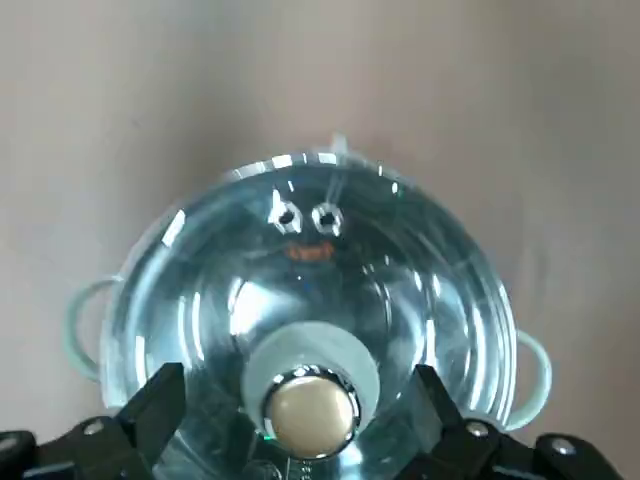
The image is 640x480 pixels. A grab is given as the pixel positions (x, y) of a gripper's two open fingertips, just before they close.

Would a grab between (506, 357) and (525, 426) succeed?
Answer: Yes

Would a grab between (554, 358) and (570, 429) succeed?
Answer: No

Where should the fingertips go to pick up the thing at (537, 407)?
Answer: [[479, 413], [564, 362]]

